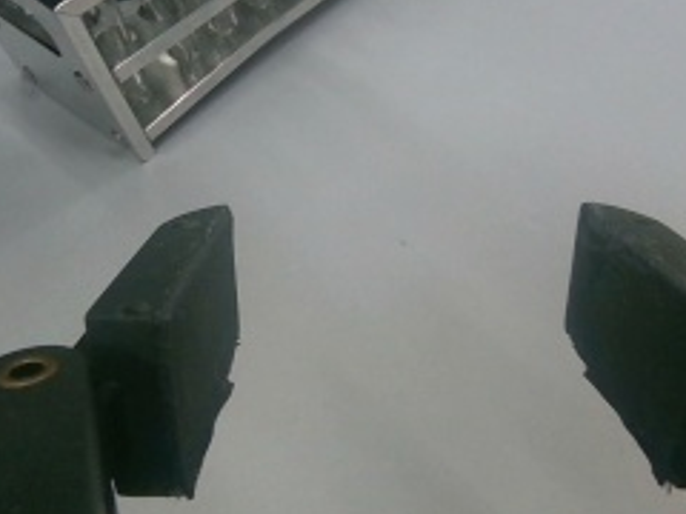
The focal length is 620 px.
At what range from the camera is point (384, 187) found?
231mm

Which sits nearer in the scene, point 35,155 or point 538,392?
point 538,392

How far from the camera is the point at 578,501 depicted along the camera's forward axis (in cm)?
16.1

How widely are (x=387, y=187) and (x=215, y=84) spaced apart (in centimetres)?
9.1

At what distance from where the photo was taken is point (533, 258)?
0.673 feet

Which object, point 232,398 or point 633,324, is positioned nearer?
point 633,324

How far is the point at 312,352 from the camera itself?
0.198 metres

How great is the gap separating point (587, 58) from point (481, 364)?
5.73 inches

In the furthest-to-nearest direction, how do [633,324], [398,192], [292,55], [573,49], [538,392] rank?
[292,55]
[573,49]
[398,192]
[538,392]
[633,324]

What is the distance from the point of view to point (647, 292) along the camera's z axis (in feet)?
0.270

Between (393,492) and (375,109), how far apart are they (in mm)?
151

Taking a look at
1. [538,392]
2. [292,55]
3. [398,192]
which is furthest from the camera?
[292,55]

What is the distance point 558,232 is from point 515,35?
106 mm

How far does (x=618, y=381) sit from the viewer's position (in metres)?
0.089

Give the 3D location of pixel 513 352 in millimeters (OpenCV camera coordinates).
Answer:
(52, 29, 187)

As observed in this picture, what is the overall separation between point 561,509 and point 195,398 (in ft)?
0.394

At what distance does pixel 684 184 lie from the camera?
8.35 inches

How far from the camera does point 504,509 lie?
163 mm

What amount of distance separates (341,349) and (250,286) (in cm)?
4.1

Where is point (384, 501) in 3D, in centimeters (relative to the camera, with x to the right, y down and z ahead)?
(1.1, 6.7, 16.9)

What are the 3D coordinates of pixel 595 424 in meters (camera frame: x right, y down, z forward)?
(0.071, 0.047, 0.172)

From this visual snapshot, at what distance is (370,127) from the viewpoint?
0.250m
